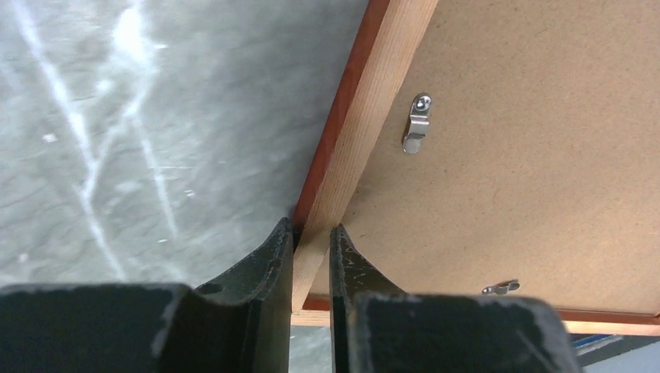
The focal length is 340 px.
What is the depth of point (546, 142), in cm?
14.8
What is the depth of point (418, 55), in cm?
11.7
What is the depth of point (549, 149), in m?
0.15
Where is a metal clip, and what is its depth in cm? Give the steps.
Pixel: (418, 116)
Opposite edges: (411, 153), (425, 93)
Size in pixels = √((425 − 411)² + (153 − 93)²) = 62 px
Real size ≈ 2.4 cm
Depth = focal length × real size ÷ size in pixels = 340 × 2.4 ÷ 62 = 13.2 cm
